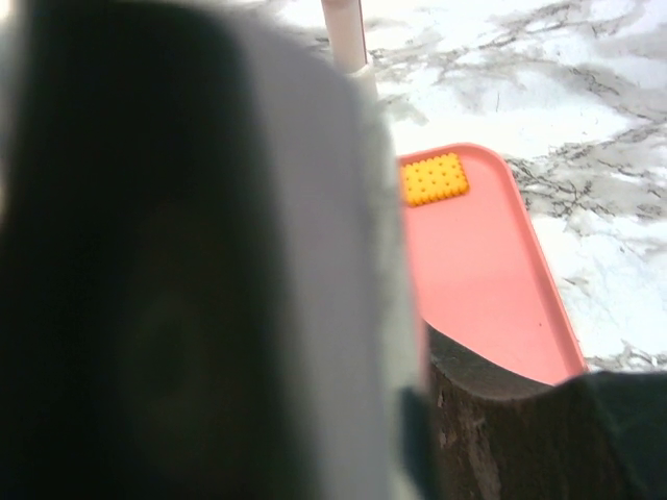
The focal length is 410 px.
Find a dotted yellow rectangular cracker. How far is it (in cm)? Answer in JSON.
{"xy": [434, 179], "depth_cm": 29.8}
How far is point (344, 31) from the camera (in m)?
0.265
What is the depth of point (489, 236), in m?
0.281
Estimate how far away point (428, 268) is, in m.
0.281
